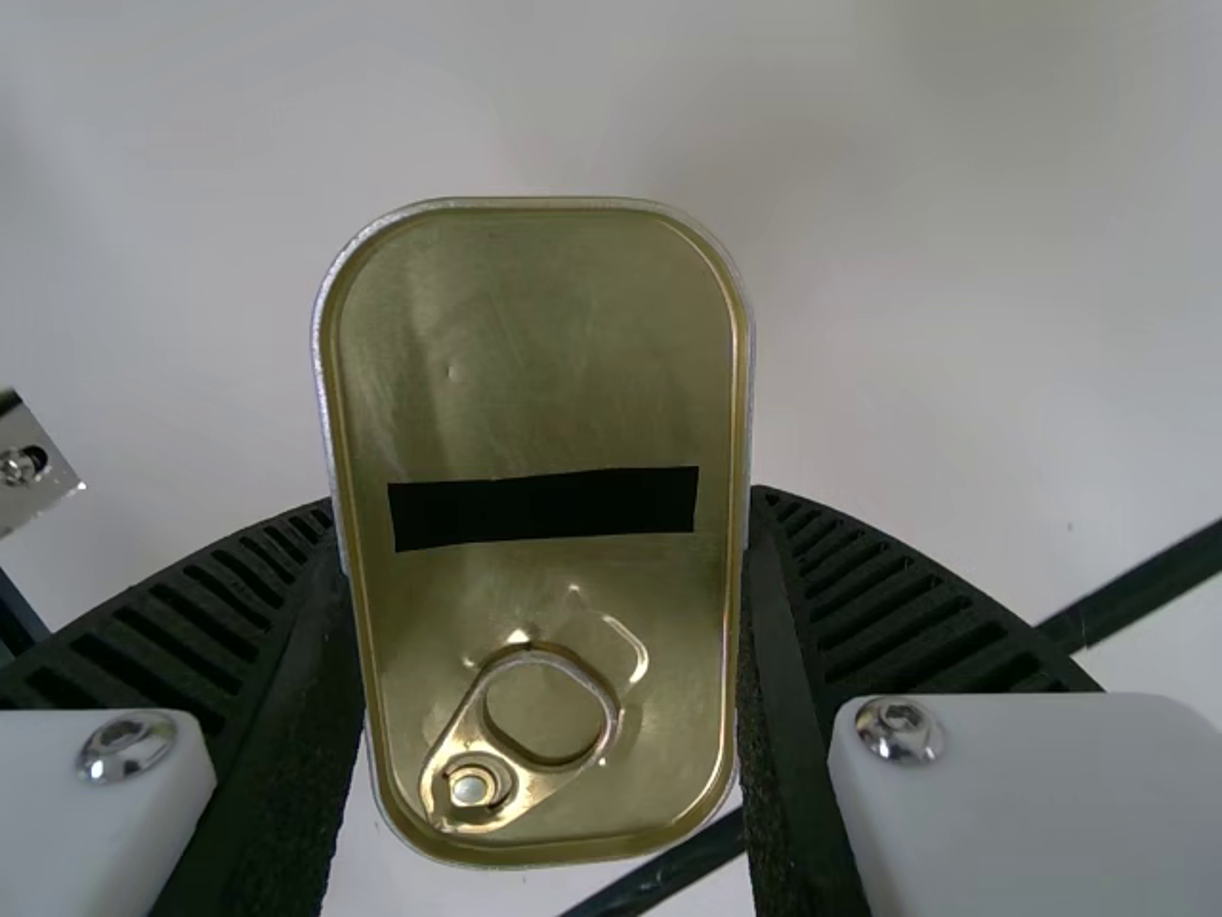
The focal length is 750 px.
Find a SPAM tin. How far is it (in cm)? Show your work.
Location: (543, 384)
Edges: (532, 199), (532, 866)
Size in the image = 866 - 199 = 667 px
Actual size: about 9.4 cm
Distance from the camera = focal length * actual size / size in the image = 750 * 9.4 / 667 = 10.6 cm
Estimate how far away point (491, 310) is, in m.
0.096
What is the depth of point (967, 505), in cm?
26.2
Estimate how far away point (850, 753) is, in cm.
6.3
